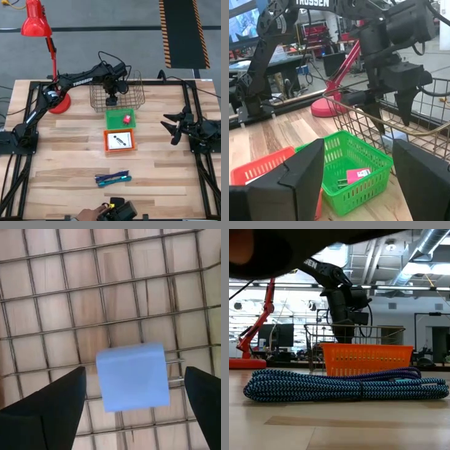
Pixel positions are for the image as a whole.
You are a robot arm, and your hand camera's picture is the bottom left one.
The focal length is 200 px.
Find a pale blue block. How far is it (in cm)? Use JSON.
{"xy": [132, 377], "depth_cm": 12.8}
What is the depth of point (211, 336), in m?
0.154
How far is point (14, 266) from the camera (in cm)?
14.9
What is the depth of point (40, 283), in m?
0.149
